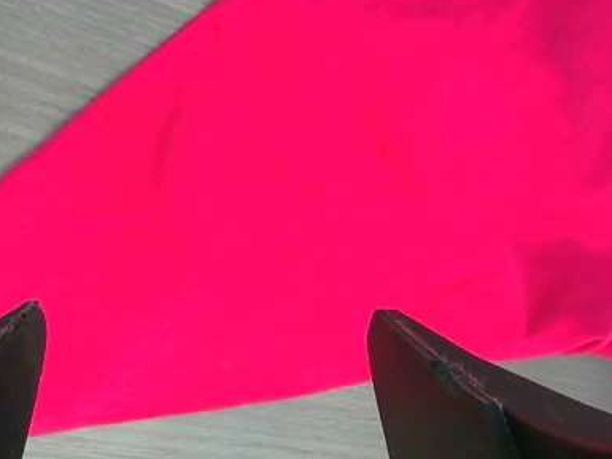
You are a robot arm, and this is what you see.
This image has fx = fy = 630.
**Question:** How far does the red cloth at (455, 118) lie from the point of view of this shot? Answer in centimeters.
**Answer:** 34.0 centimetres.

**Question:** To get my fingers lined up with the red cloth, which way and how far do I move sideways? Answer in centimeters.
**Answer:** Right by 13.0 centimetres.

